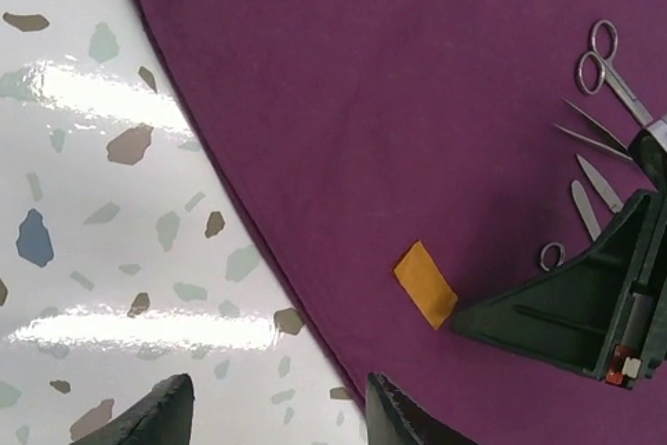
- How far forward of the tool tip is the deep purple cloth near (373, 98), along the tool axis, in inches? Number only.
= 6.7
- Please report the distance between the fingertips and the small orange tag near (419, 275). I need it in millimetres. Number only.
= 180
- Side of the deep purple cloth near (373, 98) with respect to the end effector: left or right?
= right
